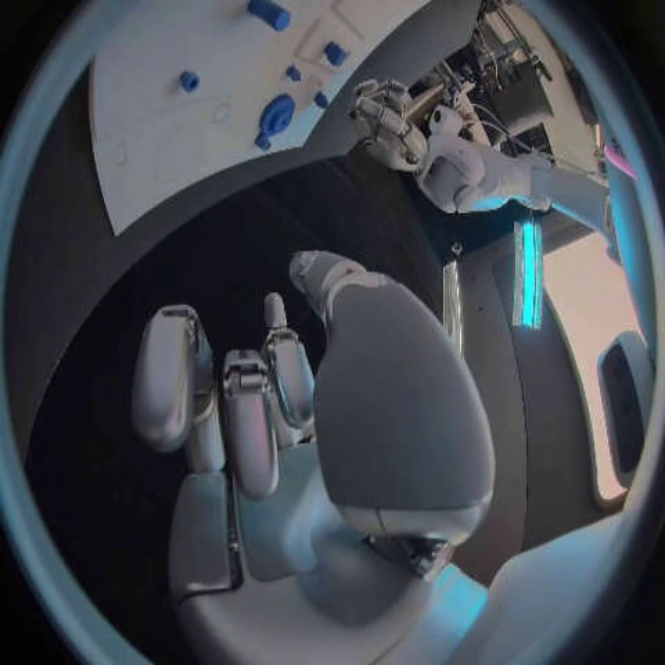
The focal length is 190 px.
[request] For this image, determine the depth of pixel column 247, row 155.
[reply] 0.239 metres
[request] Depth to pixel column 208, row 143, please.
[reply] 0.156 metres
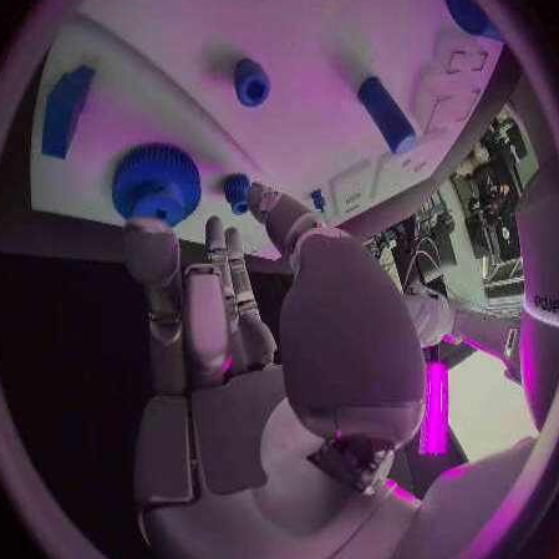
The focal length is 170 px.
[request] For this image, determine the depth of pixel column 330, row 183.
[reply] 0.175 metres
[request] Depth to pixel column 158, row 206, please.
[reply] 0.080 metres
